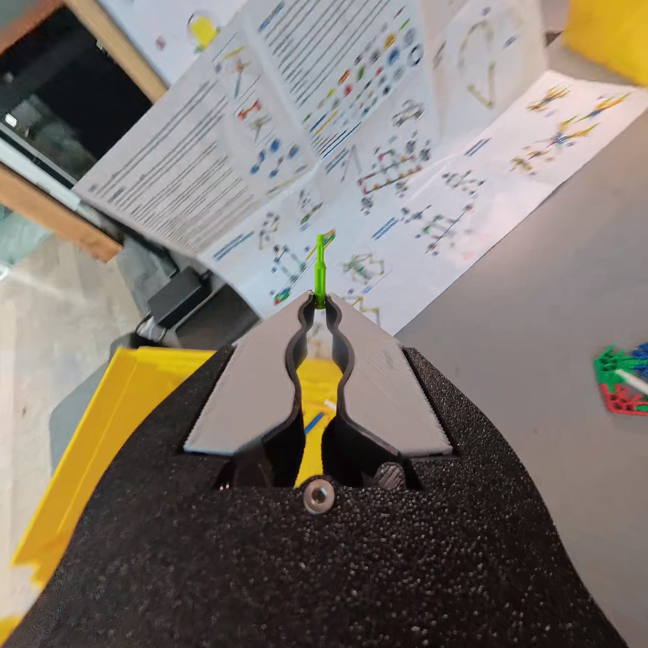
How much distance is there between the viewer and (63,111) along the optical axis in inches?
44.94

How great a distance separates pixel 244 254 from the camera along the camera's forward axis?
1.245ft

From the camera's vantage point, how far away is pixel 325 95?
27.9 centimetres

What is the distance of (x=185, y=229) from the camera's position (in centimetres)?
29.5

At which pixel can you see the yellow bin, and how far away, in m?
(105, 421), 0.308 m

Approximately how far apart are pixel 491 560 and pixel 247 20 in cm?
33.0

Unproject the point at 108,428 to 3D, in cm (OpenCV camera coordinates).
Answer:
(-24.5, 11.9, 30.9)

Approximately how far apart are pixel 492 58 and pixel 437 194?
0.187 metres

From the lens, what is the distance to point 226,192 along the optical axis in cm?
28.7

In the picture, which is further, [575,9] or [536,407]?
[575,9]

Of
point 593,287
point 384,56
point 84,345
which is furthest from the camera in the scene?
point 84,345

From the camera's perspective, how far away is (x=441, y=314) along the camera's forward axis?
311 millimetres

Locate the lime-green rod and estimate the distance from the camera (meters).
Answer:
(320,271), 0.141 meters

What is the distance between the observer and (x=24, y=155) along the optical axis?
127.3 cm

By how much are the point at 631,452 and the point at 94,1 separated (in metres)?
0.537

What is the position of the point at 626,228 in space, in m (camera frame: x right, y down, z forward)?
(0.312, -0.098, 0.280)

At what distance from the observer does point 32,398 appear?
1.684 metres

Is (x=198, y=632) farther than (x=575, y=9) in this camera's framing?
No

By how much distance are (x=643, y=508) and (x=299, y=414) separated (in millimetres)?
287
